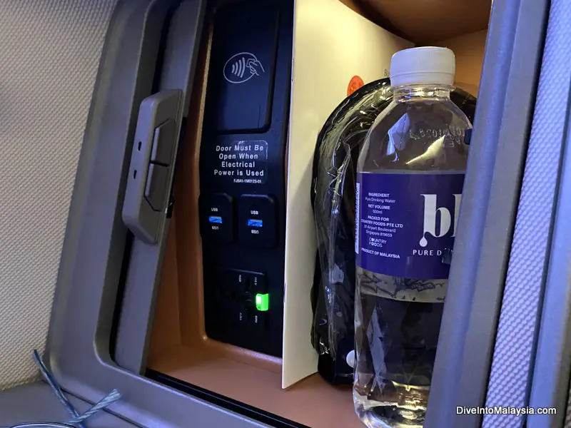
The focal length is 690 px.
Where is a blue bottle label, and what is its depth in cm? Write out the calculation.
Position in the image: (407, 222)
Endpoints: (379, 272), (435, 174)
Size in pixels = sqrt((435 - 379)^2 + (272 - 174)^2) = 113 px
True size: about 5.0 cm
Distance = focal length * true size / size in pixels = 690 * 5.0 / 113 = 30.5 cm
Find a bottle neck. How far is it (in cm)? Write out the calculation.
Position in the image: (422, 92)
Endpoints: (392, 93), (453, 88)
Size in pixels = sqrt((453 - 392)^2 + (93 - 88)^2) = 61 px
True size: about 3.1 cm
Distance = focal length * true size / size in pixels = 690 * 3.1 / 61 = 35.1 cm
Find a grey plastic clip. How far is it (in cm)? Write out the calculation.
Position in the image: (151, 164)
Endpoints: (140, 238), (164, 91)
Size in pixels = sqrt((164 - 140)^2 + (238 - 91)^2) = 149 px
True size: about 8.6 cm
Distance = focal length * true size / size in pixels = 690 * 8.6 / 149 = 39.8 cm
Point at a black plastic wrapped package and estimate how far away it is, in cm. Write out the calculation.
Position in the image: (343, 222)
Endpoints: (320, 372), (367, 85)
Size in pixels = sqrt((367 - 320)^2 + (372 - 85)^2) = 291 px
True size: about 15.5 cm
Distance = focal length * true size / size in pixels = 690 * 15.5 / 291 = 36.8 cm
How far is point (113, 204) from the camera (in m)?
0.41
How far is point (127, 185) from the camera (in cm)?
40.4
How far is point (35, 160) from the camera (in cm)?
42.0
